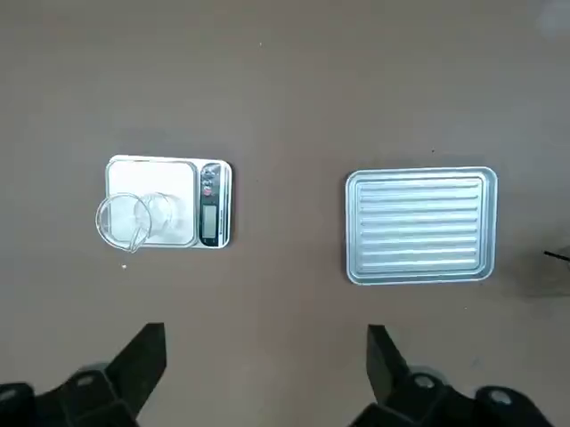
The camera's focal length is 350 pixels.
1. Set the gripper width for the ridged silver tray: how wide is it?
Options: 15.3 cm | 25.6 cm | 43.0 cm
25.6 cm
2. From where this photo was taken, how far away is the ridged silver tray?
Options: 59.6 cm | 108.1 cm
59.6 cm
